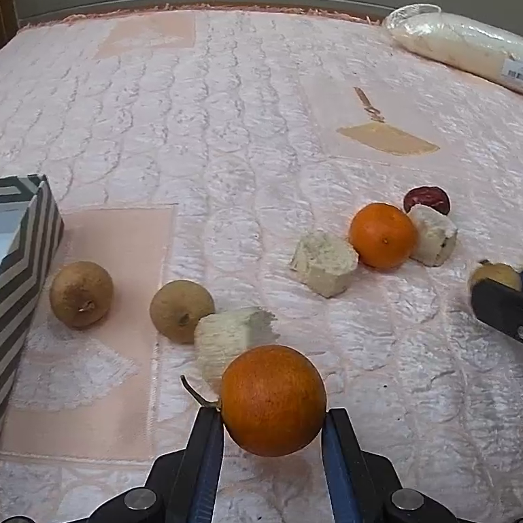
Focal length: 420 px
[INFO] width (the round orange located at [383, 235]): 3.2cm
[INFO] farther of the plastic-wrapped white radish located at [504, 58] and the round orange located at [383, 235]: the plastic-wrapped white radish
